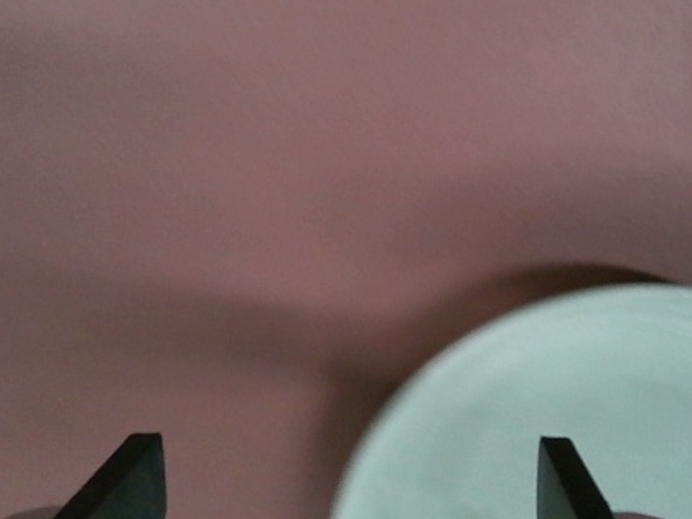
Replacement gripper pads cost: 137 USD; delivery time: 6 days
Query: In this picture, how far from the camera is the plate @ (681, 406)? A rough figure will do.
Result: 0.22m
Query: Report the depth value at the surface at (323, 0). A rough figure will do.
Result: 0.19m
Query: Quick one: depth of the surface at (331, 195)? A rough figure will do.
Result: 0.21m
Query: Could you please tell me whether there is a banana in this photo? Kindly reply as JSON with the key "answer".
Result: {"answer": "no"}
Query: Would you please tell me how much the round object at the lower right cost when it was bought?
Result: I'm sorry, but the photo can't show what it cost.
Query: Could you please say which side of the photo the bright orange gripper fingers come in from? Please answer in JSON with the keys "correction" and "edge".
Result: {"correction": "The gripper fingers are dark, nearly black, not bright orange.", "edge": "bottom"}
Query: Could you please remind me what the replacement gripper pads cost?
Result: The replacement gripper pads cost 137 USD.
